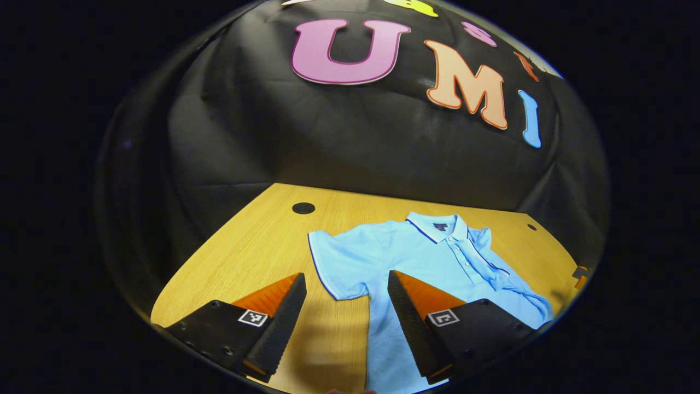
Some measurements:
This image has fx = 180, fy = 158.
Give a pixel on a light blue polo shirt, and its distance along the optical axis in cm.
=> x=421, y=257, 27.2 cm
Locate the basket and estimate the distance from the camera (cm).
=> No basket in view
